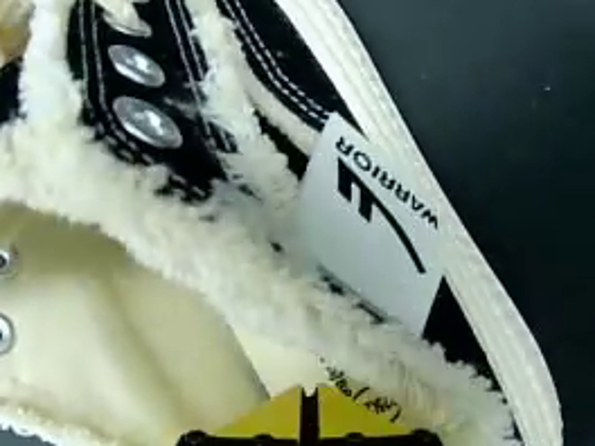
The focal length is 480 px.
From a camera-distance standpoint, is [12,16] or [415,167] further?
[415,167]

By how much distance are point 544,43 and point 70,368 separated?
14.4cm

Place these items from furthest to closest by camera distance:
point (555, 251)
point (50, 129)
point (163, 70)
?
point (555, 251), point (163, 70), point (50, 129)

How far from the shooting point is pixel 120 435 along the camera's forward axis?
0.095 m

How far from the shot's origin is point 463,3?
0.119 m

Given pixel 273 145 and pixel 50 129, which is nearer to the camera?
pixel 50 129

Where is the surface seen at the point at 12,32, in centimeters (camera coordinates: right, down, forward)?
(-6.9, -4.5, 9.2)

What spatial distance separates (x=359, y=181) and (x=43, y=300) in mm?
75

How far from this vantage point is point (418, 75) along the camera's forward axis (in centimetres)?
12.8

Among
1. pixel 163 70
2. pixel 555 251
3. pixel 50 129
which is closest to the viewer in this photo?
pixel 50 129

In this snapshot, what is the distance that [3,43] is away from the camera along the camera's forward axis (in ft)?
0.304

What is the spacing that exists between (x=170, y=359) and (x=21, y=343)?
0.119 feet

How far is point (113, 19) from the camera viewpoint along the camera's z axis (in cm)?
8.2

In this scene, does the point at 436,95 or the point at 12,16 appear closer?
the point at 12,16

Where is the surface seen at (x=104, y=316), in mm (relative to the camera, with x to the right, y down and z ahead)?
(-45, 22, 103)

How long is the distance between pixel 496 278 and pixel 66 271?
108 mm

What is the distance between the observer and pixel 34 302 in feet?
0.315

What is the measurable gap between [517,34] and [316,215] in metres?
0.081

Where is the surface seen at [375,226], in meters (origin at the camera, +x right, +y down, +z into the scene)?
(0.015, 0.001, 0.089)

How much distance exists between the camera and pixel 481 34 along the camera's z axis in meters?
0.117

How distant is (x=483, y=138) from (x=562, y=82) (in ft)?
0.090

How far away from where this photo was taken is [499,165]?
0.387 ft

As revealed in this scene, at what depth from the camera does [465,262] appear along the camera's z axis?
0.383 feet
